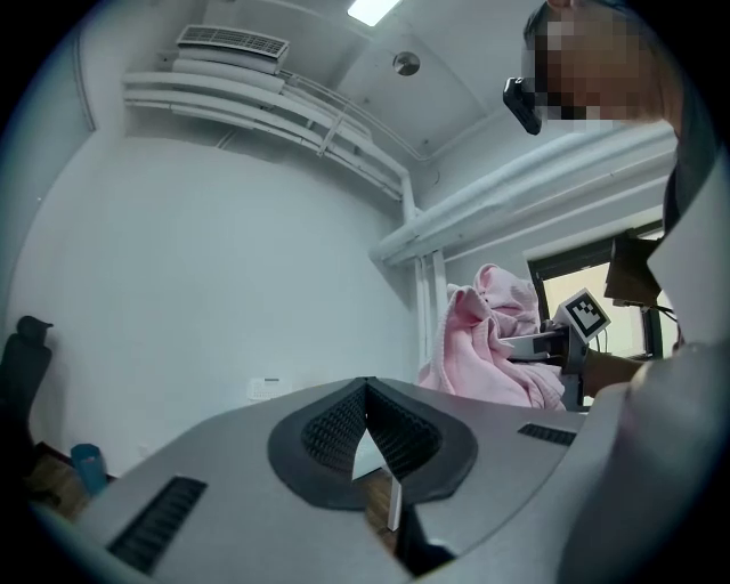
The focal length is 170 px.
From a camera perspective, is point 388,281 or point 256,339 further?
point 388,281

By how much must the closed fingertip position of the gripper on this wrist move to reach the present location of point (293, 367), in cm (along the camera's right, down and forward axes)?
(-36.1, 31.5, 65.5)

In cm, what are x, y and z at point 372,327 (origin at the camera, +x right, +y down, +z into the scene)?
(3.8, 21.8, 103.9)

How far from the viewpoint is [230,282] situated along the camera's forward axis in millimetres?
611

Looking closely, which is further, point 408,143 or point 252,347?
point 408,143

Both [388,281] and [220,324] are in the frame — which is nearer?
[220,324]

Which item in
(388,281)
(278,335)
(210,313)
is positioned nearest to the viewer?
(210,313)

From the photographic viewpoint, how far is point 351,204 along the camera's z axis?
3.234 feet

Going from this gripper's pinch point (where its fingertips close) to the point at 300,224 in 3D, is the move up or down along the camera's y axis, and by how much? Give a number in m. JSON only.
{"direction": "up", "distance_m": 0.390}

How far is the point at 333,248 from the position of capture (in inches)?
35.11

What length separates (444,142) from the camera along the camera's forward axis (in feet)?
3.728

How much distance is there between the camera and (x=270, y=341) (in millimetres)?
705

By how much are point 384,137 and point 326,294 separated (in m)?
1.326

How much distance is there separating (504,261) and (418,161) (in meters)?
1.154

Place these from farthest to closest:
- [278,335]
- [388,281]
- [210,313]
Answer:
[388,281]
[278,335]
[210,313]

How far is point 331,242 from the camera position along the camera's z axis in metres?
0.882

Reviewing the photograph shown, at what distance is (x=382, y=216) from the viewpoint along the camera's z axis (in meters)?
1.154

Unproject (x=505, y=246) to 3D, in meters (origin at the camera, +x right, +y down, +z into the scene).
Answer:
(1.039, -0.340, 1.053)

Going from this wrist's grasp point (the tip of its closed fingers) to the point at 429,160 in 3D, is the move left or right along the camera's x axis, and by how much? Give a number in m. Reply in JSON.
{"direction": "right", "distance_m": 0.604}

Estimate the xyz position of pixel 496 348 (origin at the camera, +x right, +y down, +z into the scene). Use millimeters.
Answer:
(170, 73, 187)

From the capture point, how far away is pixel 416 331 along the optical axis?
4.295 feet

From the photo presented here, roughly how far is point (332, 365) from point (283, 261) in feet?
1.944

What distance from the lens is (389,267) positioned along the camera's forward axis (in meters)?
1.165

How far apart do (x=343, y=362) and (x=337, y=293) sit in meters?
0.389

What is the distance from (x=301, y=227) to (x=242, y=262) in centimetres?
32.3

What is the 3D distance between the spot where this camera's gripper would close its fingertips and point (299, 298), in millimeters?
751

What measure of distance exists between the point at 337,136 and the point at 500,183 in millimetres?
1030
